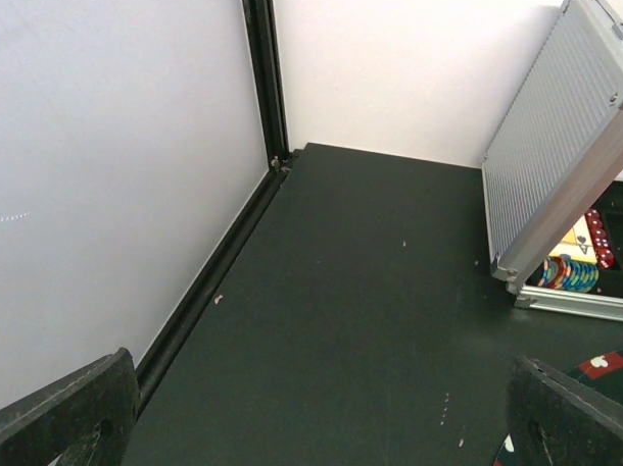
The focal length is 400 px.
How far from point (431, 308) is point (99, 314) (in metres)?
0.33

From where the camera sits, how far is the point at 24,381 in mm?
317

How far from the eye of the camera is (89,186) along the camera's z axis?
1.117 ft

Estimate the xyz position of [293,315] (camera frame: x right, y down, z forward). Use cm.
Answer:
(-1.9, 8.7, 42.1)

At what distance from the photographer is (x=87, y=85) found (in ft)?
1.05

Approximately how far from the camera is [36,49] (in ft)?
0.91

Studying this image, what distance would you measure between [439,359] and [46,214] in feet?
1.18

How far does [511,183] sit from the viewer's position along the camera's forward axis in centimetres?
40.6

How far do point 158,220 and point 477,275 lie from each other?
1.170 ft

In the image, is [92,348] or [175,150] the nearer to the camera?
[92,348]

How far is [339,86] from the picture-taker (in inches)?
22.23

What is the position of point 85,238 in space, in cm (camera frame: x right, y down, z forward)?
(-19.5, 0.4, 34.7)

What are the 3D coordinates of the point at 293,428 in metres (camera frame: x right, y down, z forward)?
(-0.015, 0.169, 0.340)

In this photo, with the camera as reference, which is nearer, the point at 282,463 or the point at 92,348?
the point at 282,463

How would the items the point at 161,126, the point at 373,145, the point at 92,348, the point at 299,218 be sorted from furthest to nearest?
the point at 373,145 → the point at 299,218 → the point at 161,126 → the point at 92,348

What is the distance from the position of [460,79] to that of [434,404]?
0.39 metres

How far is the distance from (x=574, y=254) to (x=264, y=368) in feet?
1.15

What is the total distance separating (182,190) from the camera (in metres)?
0.46

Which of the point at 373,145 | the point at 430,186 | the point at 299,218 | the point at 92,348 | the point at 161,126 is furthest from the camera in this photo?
the point at 373,145

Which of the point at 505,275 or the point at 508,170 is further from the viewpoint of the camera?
the point at 508,170

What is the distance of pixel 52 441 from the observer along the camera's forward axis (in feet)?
0.22

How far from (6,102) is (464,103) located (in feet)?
1.58

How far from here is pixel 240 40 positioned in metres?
0.52
